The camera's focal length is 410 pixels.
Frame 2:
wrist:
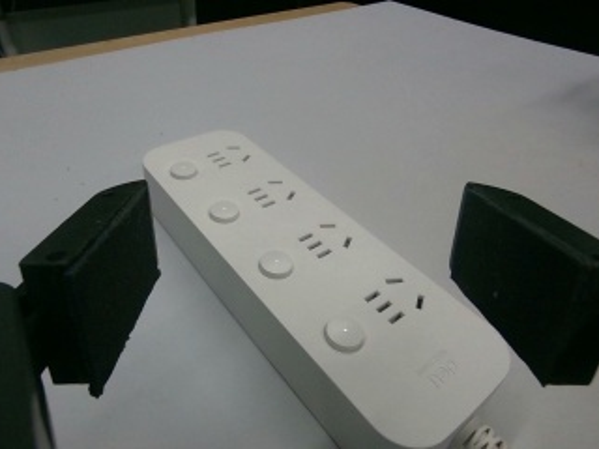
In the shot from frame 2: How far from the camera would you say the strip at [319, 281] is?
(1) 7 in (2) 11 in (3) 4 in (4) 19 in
1
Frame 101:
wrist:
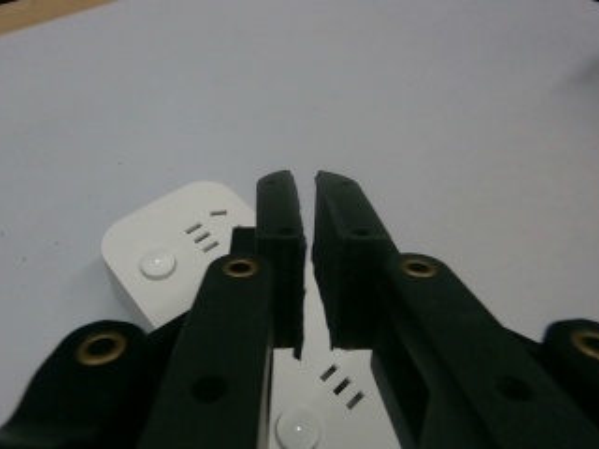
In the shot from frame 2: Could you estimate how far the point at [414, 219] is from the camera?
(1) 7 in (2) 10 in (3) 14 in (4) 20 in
2
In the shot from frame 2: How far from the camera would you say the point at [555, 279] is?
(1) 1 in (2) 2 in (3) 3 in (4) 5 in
3
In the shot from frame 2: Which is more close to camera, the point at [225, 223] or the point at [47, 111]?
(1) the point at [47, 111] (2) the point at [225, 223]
2
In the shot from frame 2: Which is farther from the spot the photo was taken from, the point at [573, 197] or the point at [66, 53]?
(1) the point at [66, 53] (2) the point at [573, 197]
1
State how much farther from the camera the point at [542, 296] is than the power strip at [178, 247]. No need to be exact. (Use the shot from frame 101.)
2 in
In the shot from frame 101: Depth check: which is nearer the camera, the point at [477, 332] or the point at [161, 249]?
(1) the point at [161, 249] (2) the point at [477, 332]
2
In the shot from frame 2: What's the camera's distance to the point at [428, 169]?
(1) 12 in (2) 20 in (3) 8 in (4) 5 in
1
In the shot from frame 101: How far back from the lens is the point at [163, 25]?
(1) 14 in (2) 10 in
1
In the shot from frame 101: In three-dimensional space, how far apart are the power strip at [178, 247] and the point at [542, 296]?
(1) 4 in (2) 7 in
2
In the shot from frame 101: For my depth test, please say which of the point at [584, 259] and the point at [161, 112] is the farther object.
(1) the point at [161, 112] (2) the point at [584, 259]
1
